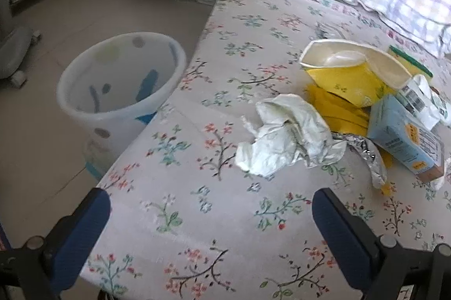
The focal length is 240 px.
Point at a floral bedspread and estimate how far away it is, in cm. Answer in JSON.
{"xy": [220, 242], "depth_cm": 18.0}
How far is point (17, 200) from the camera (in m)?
0.469
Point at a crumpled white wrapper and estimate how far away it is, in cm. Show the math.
Position in the image: (284, 136)
Endpoints: (278, 95), (293, 164)
Apparent span = √((293 - 278)² + (164 - 95)²) = 71 px
Physical span ≈ 6.6 cm
Depth = focal length · physical span / apparent span = 240 · 6.6 / 71 = 22.3 cm
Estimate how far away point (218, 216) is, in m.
0.193
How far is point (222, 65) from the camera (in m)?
0.296
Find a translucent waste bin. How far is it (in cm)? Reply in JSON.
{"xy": [122, 88], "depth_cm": 42.4}
